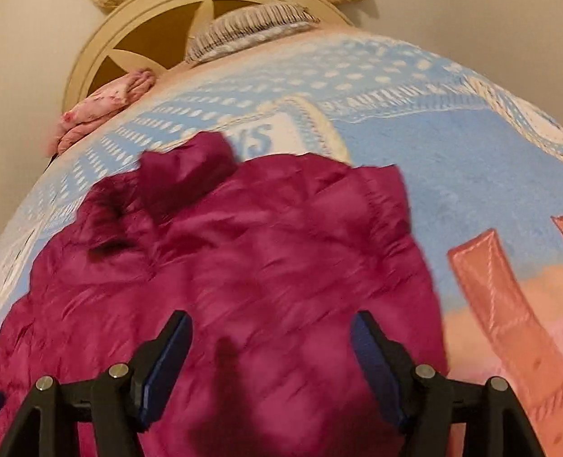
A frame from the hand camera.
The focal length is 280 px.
So which is further, the spot at pixel (393,60) or the jacket located at (222,274)? Reply in plain English. Of the spot at pixel (393,60) and the jacket located at (222,274), the one sitting further away is the spot at pixel (393,60).
So which is further, the spot at pixel (175,349) or the spot at pixel (240,345)? Reply in plain English. Of the spot at pixel (175,349) and the spot at pixel (240,345), the one sitting further away is the spot at pixel (240,345).
So which is further, the spot at pixel (354,146) or the spot at pixel (128,34)? Reply in plain English. Of the spot at pixel (354,146) and the spot at pixel (128,34), the one sitting further away is the spot at pixel (128,34).
So which is further, the spot at pixel (367,341) or the spot at pixel (66,375)? Reply in plain English. Of the spot at pixel (367,341) and the spot at pixel (66,375), the one sitting further away is the spot at pixel (66,375).
Any idea how far the spot at pixel (367,341) is from the jacket located at (222,274)? Reply in plain English. The 3D distance between the spot at pixel (367,341) and the jacket located at (222,274) comes to 11.6 cm.
I need the actual distance from the spot at pixel (354,146) to the spot at pixel (393,60), not the on-screen one. Reply in plain English. A straight line from the spot at pixel (354,146) to the spot at pixel (393,60) would be 35.7 cm long.
